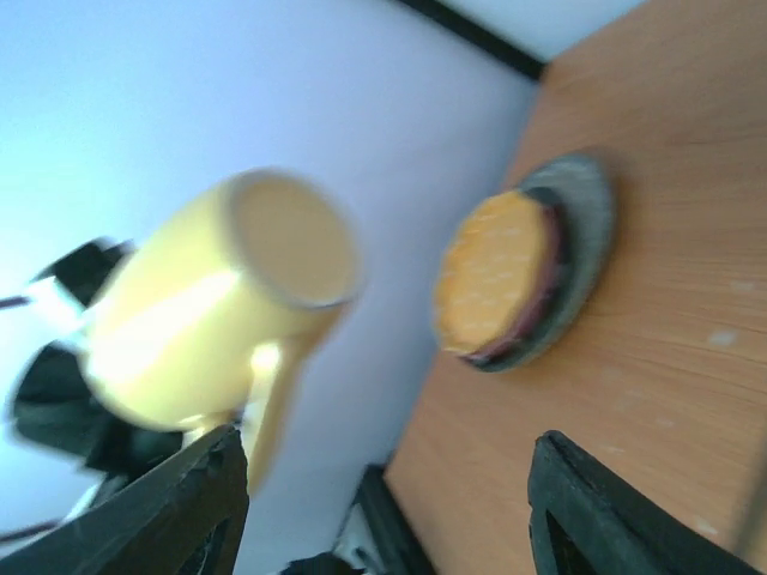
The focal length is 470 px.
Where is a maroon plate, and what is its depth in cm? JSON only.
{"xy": [542, 309], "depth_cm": 45.7}
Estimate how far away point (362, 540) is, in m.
0.704
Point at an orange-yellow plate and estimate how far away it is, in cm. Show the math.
Pixel: (494, 279)
Edge pixels: (446, 349), (531, 199)
Size in the image = √((531 − 446)² + (349 − 199)²) = 172 px
True size ≈ 19.4 cm
Depth = focal length × true size / size in the image = 470 × 19.4 / 172 = 53.0 cm
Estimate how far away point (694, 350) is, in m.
0.334
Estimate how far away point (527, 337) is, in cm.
46.7
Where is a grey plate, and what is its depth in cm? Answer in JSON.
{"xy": [593, 216], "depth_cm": 47.2}
